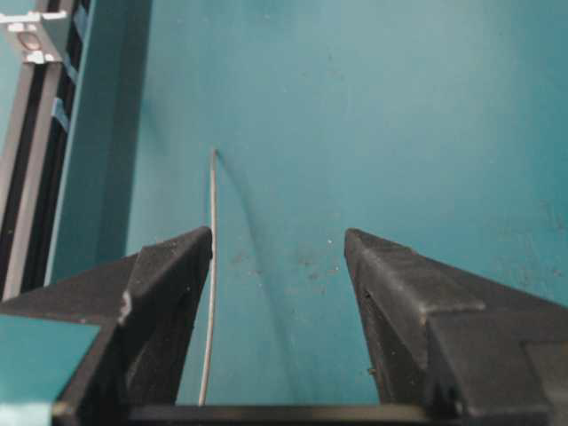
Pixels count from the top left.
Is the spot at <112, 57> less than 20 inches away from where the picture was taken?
yes
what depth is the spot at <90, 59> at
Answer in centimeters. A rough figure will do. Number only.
32
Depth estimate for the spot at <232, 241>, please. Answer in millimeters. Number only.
272
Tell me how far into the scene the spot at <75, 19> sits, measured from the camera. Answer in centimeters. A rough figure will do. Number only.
29
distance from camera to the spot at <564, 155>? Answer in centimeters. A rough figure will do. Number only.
29
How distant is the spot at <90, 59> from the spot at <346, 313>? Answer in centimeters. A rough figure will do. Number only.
20
